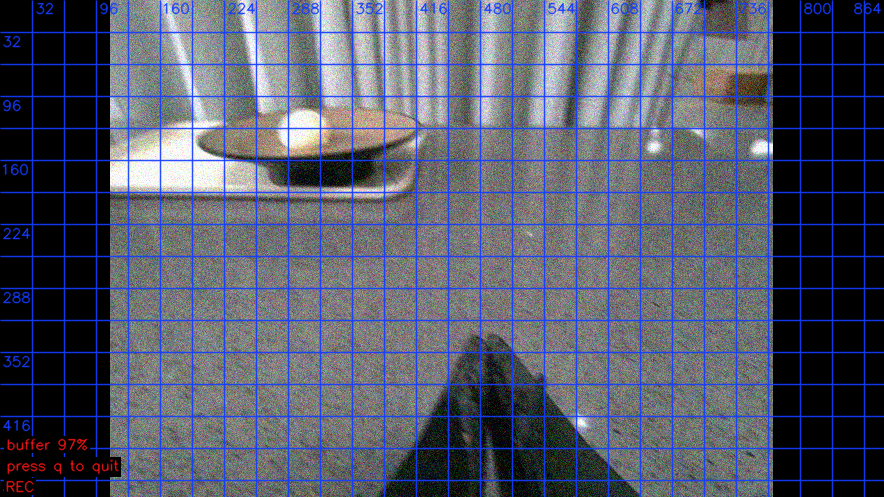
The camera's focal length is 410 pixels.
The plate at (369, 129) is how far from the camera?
Estimated at 49.4 cm.
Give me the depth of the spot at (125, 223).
Maybe 35.5 cm.
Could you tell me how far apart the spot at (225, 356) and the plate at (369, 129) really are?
Roughly 34.5 cm in a straight line.
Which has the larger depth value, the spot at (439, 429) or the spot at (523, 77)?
The farther one is the spot at (523, 77).
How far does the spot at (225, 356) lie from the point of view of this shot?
The depth is 21.6 cm.
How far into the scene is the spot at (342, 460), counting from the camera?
16.6 cm.
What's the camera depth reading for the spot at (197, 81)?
I'd estimate 66.5 cm.
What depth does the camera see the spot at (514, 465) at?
Approximately 7.3 cm.
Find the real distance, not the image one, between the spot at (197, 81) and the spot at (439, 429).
About 78.2 cm apart.
